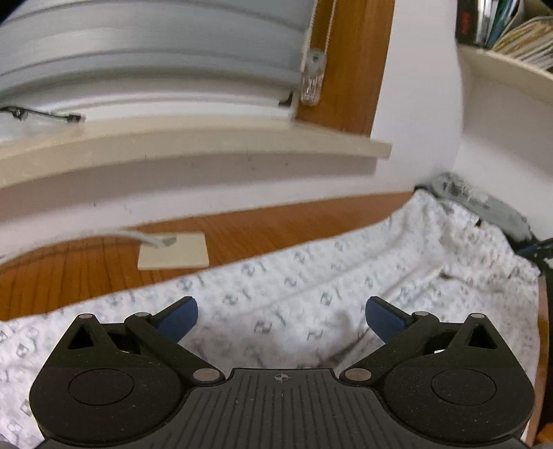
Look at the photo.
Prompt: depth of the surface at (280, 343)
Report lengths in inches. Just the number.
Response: 6.2

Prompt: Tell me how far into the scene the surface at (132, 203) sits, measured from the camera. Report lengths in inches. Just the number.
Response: 9.7

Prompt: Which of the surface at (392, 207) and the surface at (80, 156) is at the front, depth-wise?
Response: surface at (80, 156)

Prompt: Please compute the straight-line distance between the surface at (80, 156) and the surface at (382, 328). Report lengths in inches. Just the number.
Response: 9.7

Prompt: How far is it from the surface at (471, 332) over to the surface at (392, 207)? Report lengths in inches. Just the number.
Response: 16.6

